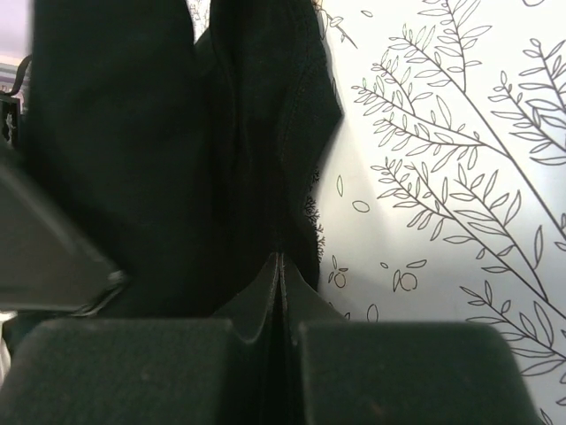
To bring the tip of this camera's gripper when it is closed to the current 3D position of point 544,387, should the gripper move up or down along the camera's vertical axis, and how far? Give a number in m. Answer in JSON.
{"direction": "down", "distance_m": 0.022}

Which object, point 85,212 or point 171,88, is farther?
point 171,88

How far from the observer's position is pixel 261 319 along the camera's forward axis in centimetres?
8.0

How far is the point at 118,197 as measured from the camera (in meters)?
0.103

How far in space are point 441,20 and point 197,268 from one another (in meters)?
0.108

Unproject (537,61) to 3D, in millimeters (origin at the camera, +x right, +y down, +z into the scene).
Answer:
(61, -37, 83)

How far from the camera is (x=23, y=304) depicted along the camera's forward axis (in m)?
0.080

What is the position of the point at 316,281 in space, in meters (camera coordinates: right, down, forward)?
(0.013, 0.026, 0.140)

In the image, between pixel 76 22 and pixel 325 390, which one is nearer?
pixel 325 390

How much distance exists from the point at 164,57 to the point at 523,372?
0.143 meters

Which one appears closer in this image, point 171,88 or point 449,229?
point 449,229

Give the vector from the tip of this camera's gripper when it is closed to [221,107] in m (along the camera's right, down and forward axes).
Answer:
(-0.025, -0.066, 0.002)

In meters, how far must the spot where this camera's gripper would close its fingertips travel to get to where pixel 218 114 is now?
0.069

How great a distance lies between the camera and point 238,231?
0.148 meters

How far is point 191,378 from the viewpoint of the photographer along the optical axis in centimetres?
3.1

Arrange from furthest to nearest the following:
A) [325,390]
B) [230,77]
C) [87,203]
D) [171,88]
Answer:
[230,77], [171,88], [87,203], [325,390]

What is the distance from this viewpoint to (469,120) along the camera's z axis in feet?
0.311

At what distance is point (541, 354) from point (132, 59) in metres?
0.143

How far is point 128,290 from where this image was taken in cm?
10.1

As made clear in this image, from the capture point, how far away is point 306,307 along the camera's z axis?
0.088 meters

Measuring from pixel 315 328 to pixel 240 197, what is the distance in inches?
4.58

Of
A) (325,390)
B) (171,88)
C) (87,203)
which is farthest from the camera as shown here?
(171,88)

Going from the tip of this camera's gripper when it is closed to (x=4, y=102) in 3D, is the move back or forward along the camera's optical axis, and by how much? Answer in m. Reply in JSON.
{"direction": "forward", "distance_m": 0.100}

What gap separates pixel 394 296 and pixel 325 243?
0.113 ft

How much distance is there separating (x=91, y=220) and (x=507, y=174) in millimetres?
114

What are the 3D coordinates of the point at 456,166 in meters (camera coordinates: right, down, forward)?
(0.049, -0.014, 0.098)

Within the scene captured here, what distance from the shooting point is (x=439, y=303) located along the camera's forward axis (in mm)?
102
